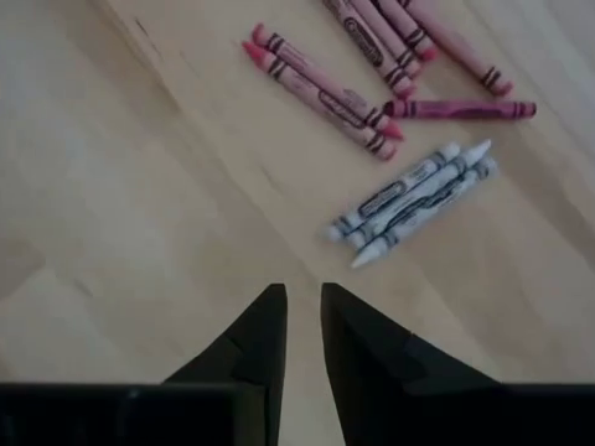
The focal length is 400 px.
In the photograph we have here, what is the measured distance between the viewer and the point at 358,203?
205mm

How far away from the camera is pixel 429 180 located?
0.207 meters

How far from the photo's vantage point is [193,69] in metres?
0.193

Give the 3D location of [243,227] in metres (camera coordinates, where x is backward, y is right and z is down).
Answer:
(-0.193, -0.026, 0.002)

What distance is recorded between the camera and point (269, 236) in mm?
195

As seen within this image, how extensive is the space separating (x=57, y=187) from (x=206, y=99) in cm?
8.1

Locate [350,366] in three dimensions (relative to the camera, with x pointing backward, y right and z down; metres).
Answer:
(-0.079, 0.010, 0.028)

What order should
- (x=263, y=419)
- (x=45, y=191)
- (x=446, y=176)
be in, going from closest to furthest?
(x=263, y=419), (x=45, y=191), (x=446, y=176)

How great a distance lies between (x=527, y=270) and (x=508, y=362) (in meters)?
0.049

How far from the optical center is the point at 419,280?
209 millimetres

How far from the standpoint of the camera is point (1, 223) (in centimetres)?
17.2

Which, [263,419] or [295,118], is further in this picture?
[295,118]

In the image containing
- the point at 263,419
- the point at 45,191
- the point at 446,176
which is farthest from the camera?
the point at 446,176

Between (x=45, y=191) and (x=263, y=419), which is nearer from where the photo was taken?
(x=263, y=419)

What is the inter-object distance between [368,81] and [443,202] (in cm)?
7.2

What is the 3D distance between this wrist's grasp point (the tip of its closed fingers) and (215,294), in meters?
0.091

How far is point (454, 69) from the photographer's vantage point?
0.220 meters

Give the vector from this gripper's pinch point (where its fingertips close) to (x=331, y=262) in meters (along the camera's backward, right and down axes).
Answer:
(-0.091, 0.014, 0.000)

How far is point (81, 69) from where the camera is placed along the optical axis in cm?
18.2

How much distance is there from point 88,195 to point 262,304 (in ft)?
0.434

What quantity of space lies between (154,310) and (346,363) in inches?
5.01

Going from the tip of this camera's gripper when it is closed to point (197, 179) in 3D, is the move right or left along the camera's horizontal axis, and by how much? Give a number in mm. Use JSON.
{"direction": "left", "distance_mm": 50}

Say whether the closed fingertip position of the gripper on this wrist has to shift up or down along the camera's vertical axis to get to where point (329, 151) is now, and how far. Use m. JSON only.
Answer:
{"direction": "up", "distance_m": 0.055}

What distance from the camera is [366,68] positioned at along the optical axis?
0.689 ft

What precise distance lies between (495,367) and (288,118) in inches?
6.54

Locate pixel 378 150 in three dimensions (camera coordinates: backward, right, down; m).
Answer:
(-0.206, 0.040, -0.036)

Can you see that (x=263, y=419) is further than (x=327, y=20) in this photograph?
No
